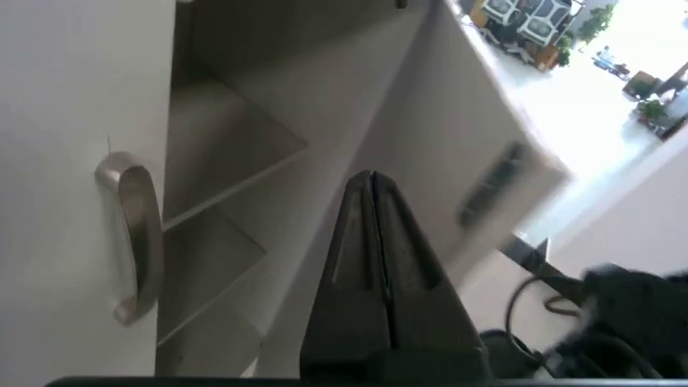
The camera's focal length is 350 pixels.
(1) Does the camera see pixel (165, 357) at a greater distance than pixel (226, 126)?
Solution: yes
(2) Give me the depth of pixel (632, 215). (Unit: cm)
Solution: roughly 103 cm
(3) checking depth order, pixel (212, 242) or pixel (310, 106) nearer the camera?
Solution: pixel (310, 106)
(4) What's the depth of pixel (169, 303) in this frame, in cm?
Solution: roughly 45 cm
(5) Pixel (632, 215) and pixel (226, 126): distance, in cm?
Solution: roughly 119 cm
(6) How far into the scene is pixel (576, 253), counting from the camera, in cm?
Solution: roughly 116 cm
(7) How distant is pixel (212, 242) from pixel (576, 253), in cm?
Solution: roughly 117 cm
